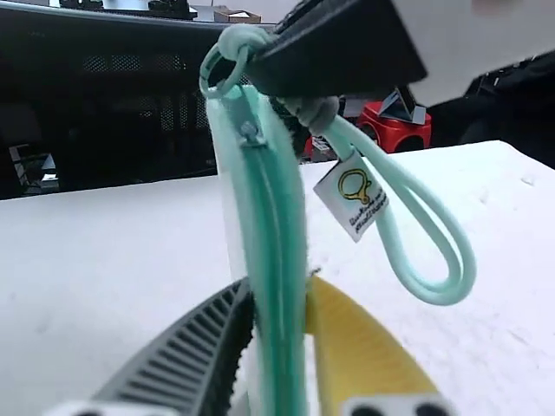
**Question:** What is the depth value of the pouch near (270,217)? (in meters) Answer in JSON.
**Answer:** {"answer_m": 0.118}

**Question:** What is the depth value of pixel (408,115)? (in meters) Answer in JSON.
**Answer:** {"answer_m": 1.541}

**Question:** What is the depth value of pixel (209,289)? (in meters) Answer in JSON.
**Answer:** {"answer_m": 0.358}

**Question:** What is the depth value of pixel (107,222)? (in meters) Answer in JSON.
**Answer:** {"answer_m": 0.432}

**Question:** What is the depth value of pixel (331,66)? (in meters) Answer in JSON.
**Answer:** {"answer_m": 0.101}

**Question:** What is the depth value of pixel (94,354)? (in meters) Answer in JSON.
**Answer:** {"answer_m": 0.295}

